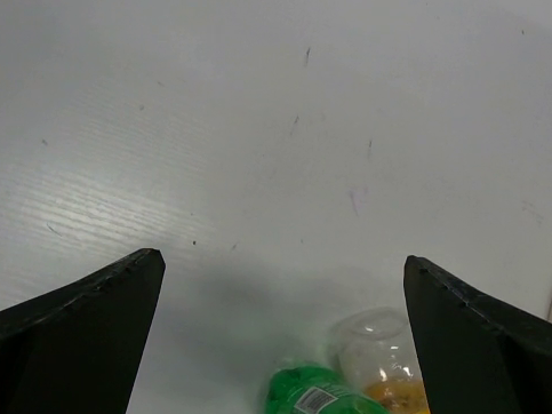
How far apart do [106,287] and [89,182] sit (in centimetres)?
20.0

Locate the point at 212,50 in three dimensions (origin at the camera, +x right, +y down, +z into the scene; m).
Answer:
(-0.046, -0.112, 0.325)

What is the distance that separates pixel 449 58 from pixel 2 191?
13.98 inches

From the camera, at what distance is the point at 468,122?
383 mm

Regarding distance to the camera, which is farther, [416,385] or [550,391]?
[416,385]

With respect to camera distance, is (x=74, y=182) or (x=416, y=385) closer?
(x=74, y=182)

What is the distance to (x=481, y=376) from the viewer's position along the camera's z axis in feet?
0.28

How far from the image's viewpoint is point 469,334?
0.295 feet

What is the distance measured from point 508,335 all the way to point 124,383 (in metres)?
0.10

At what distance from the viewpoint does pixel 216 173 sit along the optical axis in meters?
0.32

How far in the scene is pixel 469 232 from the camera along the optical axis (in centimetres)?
37.1

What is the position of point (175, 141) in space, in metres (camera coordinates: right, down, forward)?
(-0.068, -0.045, 0.311)

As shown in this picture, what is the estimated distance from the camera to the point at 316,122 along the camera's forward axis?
1.122 ft

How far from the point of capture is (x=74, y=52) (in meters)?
0.30

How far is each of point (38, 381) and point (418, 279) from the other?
97 mm

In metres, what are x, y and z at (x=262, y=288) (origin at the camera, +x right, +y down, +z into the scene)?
(-0.009, 0.058, 0.317)

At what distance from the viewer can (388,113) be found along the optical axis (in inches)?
14.19

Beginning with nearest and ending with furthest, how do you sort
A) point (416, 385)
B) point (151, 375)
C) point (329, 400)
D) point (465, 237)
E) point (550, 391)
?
point (550, 391)
point (329, 400)
point (151, 375)
point (416, 385)
point (465, 237)

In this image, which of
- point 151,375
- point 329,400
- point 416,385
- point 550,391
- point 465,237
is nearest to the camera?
point 550,391

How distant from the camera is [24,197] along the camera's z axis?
0.926 ft

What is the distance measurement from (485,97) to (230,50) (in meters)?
0.23

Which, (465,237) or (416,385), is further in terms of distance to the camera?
(465,237)

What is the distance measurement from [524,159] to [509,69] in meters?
0.09
